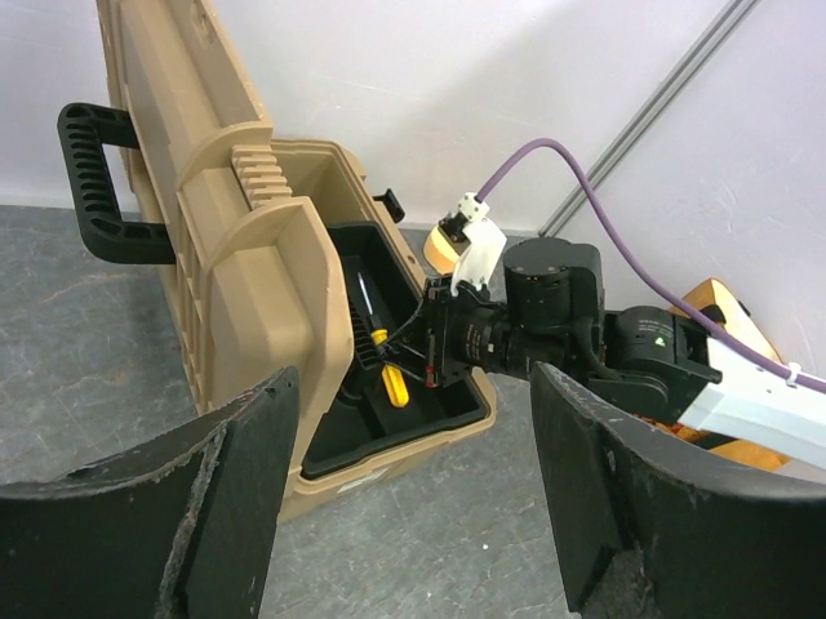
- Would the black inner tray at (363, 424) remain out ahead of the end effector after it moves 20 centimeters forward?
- No
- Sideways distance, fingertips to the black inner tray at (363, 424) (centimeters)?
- Left by 5.4 centimeters
